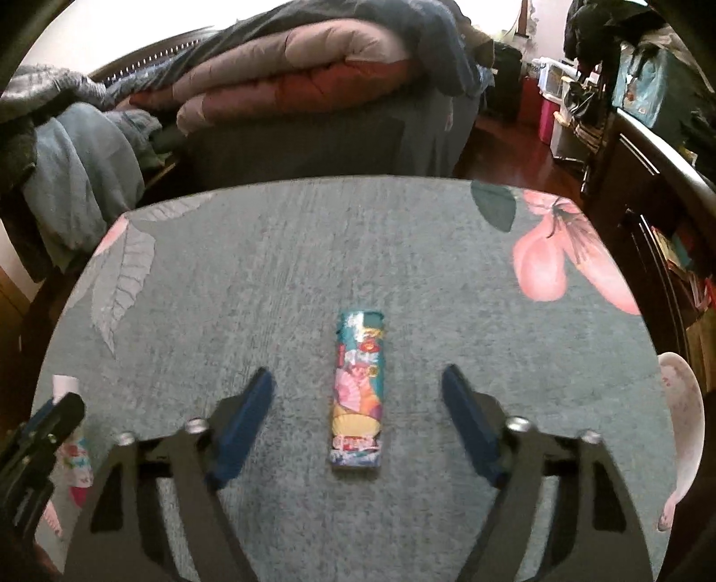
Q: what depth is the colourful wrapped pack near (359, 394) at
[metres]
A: about 0.119 m
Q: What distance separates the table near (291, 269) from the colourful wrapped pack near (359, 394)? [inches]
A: about 3.8 in
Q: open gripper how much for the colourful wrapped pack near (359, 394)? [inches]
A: about 0.9 in
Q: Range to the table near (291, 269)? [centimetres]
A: about 17.8 cm
